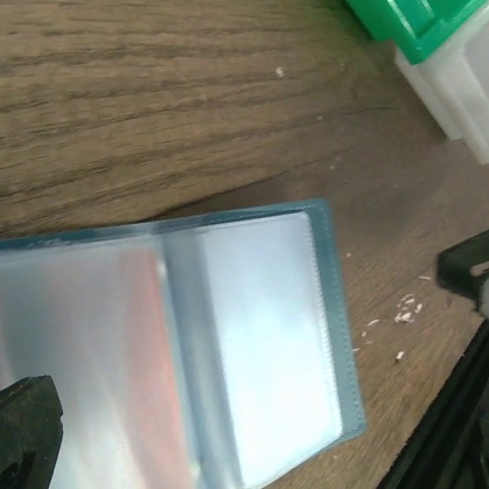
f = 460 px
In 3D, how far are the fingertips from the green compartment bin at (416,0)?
about 25.4 cm
